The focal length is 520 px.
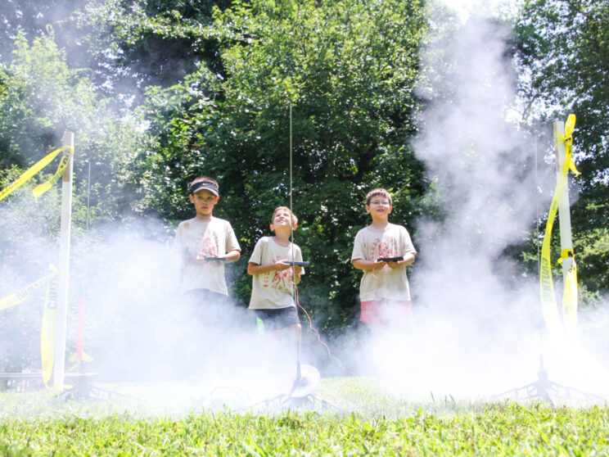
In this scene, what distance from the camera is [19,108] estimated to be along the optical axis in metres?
7.98

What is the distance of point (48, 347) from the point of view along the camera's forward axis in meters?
3.59

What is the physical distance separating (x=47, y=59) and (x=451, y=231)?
6880mm

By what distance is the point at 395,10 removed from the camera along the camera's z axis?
8836 millimetres

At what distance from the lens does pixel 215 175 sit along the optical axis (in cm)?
803

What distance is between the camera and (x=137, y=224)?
306 inches

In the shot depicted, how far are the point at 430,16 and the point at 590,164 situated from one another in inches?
158

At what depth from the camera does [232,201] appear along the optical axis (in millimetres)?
7695

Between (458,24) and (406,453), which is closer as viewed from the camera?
(406,453)

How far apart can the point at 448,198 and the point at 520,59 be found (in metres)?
4.13

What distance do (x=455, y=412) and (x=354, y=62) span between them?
6.31 m

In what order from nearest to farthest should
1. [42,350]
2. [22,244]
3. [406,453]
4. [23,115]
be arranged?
[406,453] → [42,350] → [22,244] → [23,115]

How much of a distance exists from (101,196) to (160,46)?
6.27 metres

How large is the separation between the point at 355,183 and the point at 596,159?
3.98m

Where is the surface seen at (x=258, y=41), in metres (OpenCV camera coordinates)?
(-0.76, -3.06, 8.46)

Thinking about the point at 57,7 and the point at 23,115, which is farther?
the point at 57,7

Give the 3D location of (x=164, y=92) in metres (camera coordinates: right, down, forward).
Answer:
(-2.42, -2.35, 8.97)

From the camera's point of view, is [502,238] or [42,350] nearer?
[42,350]

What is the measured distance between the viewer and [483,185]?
23.0 feet

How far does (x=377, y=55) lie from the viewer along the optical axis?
324 inches

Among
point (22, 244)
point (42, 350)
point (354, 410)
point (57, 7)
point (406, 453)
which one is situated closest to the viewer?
point (406, 453)

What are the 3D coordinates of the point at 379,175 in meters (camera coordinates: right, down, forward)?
(1.13, -0.80, 7.82)

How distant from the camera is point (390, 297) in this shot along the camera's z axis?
4.13m
